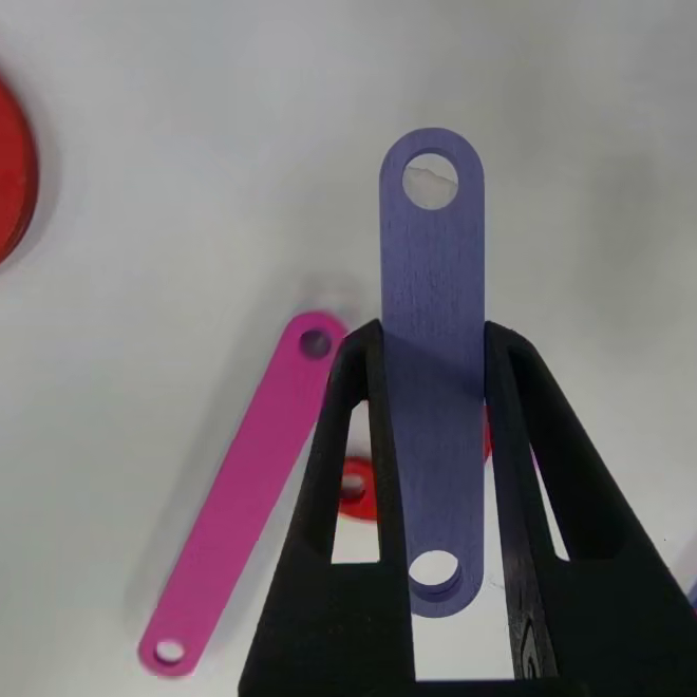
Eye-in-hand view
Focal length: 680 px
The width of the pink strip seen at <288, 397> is two centimetres.
